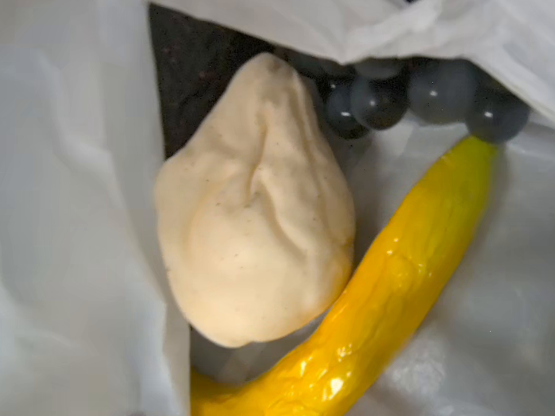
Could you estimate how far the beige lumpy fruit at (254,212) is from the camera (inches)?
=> 4.8
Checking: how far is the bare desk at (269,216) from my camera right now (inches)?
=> no bare desk visible
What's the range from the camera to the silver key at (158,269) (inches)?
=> silver key not visible
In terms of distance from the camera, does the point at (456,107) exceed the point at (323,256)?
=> no
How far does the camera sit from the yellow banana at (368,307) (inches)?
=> 4.8
